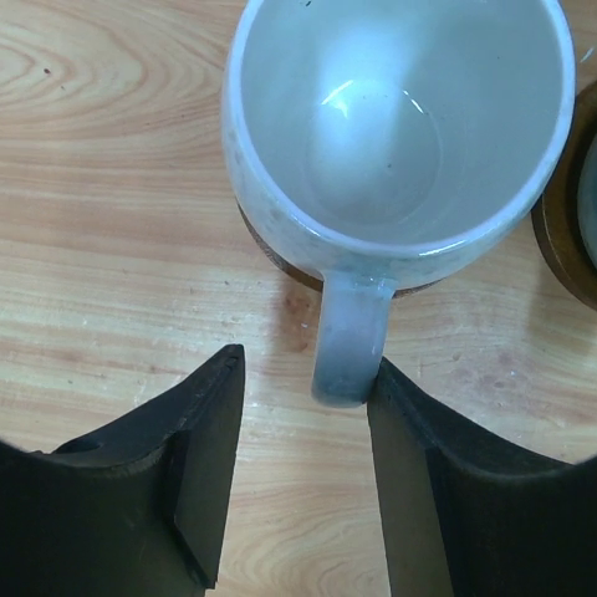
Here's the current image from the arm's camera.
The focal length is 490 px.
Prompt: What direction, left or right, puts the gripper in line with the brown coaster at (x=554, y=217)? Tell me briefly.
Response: To line up with the brown coaster at (x=554, y=217), the gripper must shift right.

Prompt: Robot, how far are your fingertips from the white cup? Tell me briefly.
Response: The gap between the jaw tips and the white cup is about 3.6 inches.

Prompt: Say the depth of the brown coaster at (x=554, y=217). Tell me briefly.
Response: From the lens, the brown coaster at (x=554, y=217) is about 7.5 inches away.

